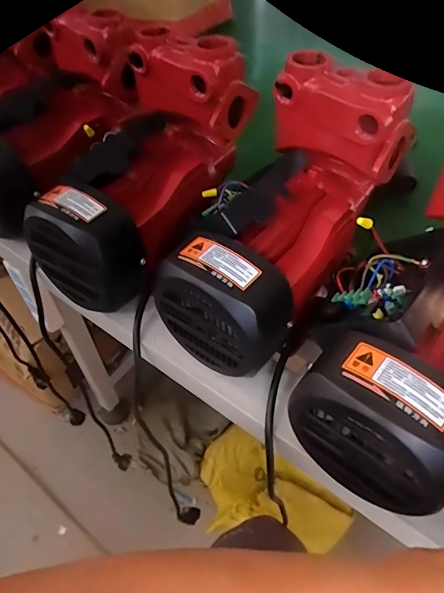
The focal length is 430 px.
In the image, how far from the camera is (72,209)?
371 mm

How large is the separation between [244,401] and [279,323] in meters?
0.207

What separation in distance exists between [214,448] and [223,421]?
0.223 ft

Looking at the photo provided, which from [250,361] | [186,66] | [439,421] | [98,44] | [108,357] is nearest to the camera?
[439,421]

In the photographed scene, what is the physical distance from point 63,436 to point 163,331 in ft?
2.738

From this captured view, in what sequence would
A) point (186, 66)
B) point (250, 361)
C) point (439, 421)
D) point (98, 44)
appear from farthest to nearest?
point (98, 44) → point (186, 66) → point (250, 361) → point (439, 421)

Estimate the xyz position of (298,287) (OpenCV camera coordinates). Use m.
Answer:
(0.064, -0.008, 0.362)

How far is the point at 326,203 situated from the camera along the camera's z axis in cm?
40.2

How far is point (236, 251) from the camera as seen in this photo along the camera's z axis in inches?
13.75

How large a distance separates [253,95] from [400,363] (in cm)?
31.7

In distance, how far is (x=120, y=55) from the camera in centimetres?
48.7

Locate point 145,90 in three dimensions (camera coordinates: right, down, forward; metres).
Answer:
(-0.079, -0.212, 0.449)

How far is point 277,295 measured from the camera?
0.341 metres

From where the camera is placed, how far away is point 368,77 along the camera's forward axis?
35.3cm

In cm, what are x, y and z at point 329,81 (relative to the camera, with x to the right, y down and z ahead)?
(9.1, -18.3, 36.9)

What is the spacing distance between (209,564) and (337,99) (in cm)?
35.6

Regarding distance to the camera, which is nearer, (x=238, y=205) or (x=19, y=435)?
(x=238, y=205)

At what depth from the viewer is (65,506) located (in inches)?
47.59

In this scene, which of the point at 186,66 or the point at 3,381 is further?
the point at 3,381

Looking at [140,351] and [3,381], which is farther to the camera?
[3,381]

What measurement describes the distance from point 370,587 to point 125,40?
21.33 inches

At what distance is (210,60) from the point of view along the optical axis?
40.0 centimetres

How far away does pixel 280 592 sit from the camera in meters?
0.237
